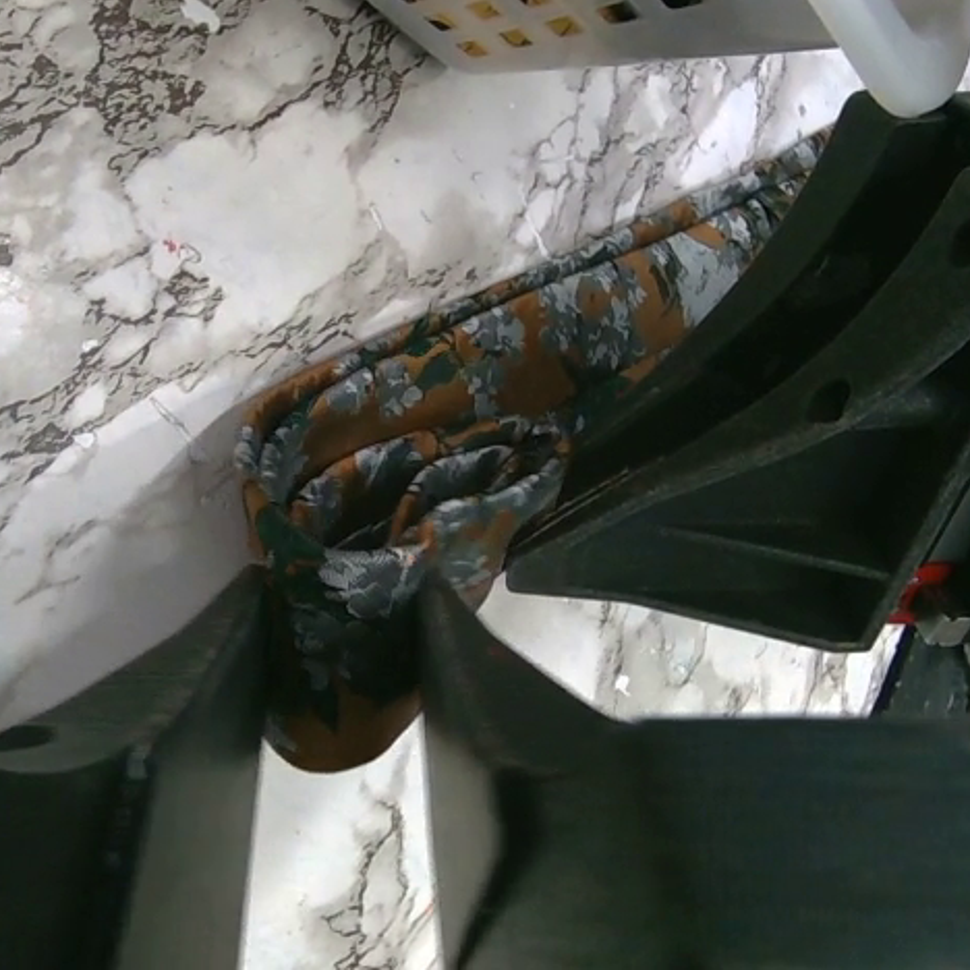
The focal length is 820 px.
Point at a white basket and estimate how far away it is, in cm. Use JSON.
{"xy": [479, 21], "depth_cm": 17.5}
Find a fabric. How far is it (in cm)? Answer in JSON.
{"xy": [401, 461], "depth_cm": 17.7}
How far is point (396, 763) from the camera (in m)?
0.202
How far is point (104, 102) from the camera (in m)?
0.153
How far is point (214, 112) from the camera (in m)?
0.168
